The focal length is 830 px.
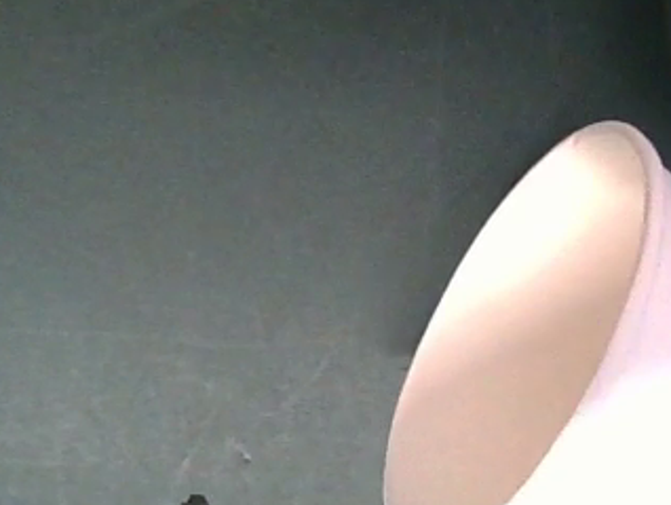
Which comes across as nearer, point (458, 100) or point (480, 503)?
point (480, 503)

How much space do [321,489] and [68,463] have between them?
0.063 m

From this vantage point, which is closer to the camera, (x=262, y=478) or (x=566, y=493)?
(x=566, y=493)

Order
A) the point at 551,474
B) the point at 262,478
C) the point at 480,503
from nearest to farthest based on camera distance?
the point at 551,474
the point at 480,503
the point at 262,478

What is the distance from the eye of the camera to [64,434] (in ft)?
0.705

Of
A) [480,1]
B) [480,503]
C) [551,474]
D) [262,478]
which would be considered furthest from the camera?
[262,478]

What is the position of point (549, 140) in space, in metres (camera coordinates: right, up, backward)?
(0.050, 0.026, -0.190)

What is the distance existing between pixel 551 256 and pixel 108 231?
103 millimetres

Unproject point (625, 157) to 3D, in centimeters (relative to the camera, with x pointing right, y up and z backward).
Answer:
(5.7, 1.9, -15.8)

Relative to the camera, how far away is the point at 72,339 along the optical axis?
8.23 inches

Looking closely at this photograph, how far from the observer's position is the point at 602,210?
17.3 centimetres

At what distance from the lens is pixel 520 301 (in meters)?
0.186

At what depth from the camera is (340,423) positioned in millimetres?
210

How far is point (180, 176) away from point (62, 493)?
0.286 feet

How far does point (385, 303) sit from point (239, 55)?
0.066 m

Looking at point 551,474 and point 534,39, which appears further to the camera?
point 534,39

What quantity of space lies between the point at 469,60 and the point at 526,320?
0.199ft

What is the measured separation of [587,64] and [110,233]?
4.64 inches

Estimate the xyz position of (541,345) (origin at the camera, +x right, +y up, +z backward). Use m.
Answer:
(0.046, -0.021, -0.180)

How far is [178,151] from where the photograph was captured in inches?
7.75

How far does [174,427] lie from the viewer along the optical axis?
0.213 meters

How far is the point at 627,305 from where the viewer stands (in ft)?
0.373

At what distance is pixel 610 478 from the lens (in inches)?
4.52
